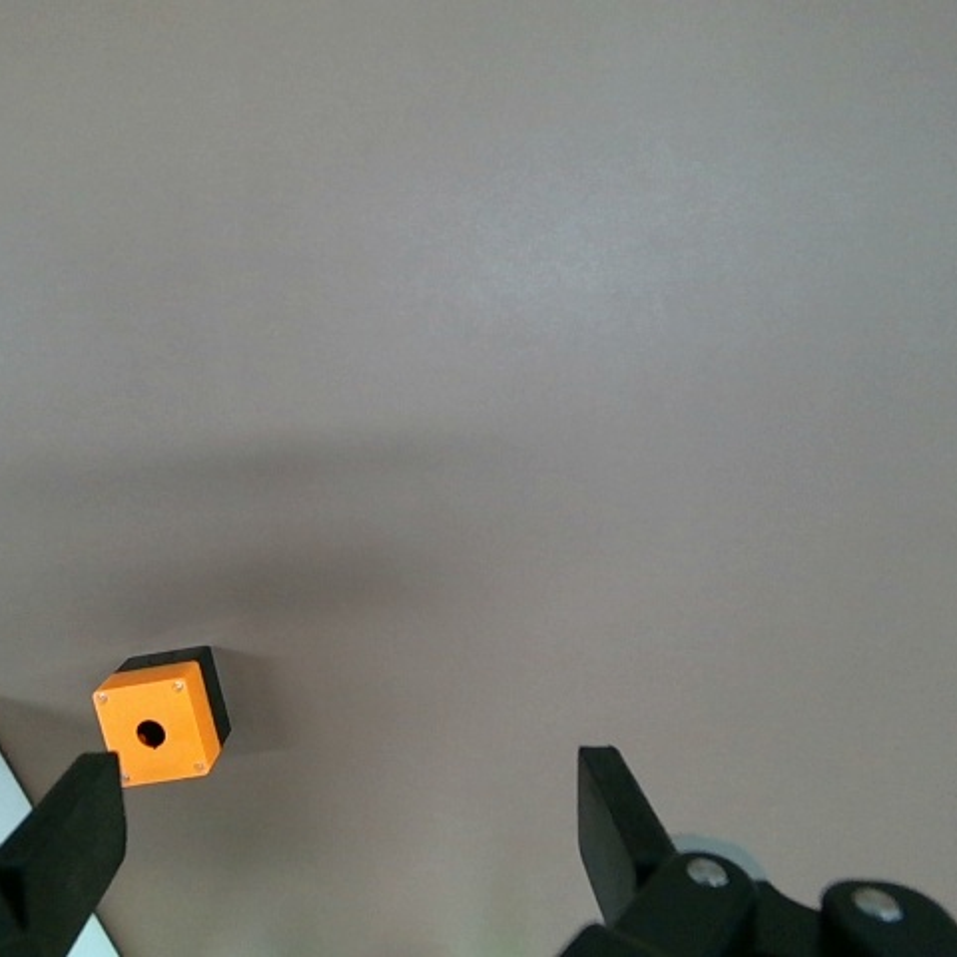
### What lateral correction lines the TCP up with the tiny orange-capped button?
6.3 in to the left

### how far in front of the tool tip is the tiny orange-capped button, along the approach
15.0 in

